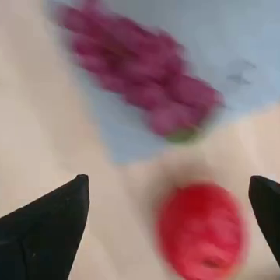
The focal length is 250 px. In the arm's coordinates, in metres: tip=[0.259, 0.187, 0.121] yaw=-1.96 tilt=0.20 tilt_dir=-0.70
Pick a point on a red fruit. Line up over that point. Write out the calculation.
Red fruit: pixel (202, 231)
Spot straight below the gripper: (153, 137)
Error right in the picture: about 0.038 m
Error up in the picture: about -0.073 m
Picture right, in the arm's axes = (cos(yaw), sin(yaw)) = (cos(-1.96), sin(-1.96)) = (-0.379, -0.925)
Picture up, in the arm's axes = (-sin(yaw), cos(yaw)) = (0.925, -0.379)
Move = error right * picture right + error up * picture up = 0.038 * (-0.379, -0.925) + (-0.073) * (0.925, -0.379) = (-0.082, -0.007) m
New position = tip + move = (0.259, 0.187) + (-0.082, -0.007) = (0.177, 0.180) m
Distance to move = sqrt((-0.082)^2 + (-0.007)^2) = 0.082 m
Lined up already (within 0.02 m)? 0.082 >= 0.02, so no
